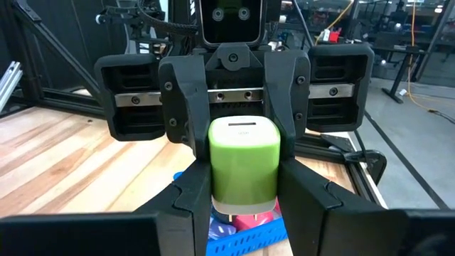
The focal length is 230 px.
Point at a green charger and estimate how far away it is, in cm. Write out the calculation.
Position in the image: (244, 135)
Edge pixels: (244, 116), (244, 214)
Size in the image = 214 - 116 = 98 px
True size ≈ 4.3 cm
Distance from the camera = focal length * true size / size in the image = 230 * 4.3 / 98 = 10.1 cm
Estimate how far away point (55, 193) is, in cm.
35.3
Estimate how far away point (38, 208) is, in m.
0.325
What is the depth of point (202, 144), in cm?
10.0
